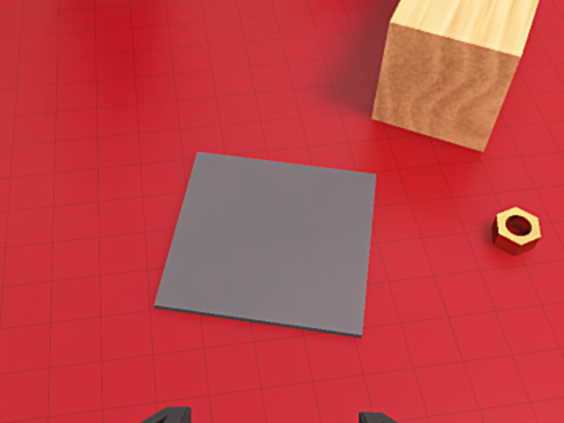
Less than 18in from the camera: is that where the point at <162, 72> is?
Yes.
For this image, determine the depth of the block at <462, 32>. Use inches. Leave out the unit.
11.0
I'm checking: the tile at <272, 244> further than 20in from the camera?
No.
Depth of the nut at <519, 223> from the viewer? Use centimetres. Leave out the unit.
28.7
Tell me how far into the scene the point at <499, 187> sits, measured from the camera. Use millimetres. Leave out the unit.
303
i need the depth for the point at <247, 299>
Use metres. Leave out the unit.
0.263
